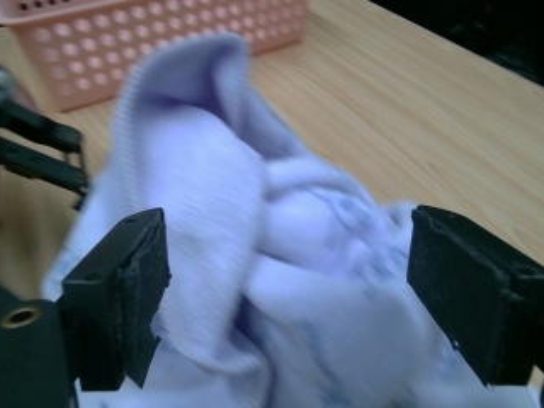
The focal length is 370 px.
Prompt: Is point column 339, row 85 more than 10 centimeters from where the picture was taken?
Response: yes

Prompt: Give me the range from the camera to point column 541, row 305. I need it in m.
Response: approx. 0.066 meters

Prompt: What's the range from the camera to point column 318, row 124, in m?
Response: approx. 0.319 meters

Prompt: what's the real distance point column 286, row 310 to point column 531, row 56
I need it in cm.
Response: approx. 197.2 centimeters

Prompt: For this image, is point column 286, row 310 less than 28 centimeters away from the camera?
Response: yes

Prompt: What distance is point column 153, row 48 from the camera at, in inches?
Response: approx. 12.9 inches

